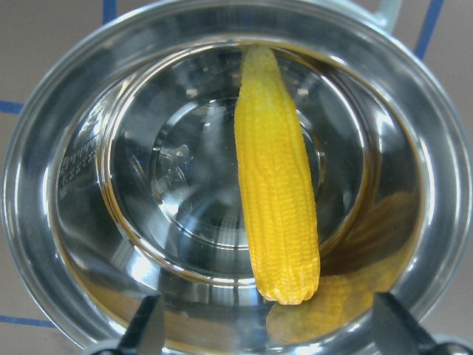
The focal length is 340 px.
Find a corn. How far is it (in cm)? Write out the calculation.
Pixel: (278, 201)
Edge pixels: (238, 180), (309, 170)
Apparent size = √((309 − 238)² + (180 − 170)²) = 72 px
Physical size ≈ 4.7 cm
Distance from the camera = focal length × physical size ÷ apparent size = 340 × 4.7 ÷ 72 = 22.2 cm
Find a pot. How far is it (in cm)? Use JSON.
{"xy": [122, 207], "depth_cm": 25.7}
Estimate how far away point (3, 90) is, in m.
0.28
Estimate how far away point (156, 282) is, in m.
0.26
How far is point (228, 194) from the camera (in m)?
0.28
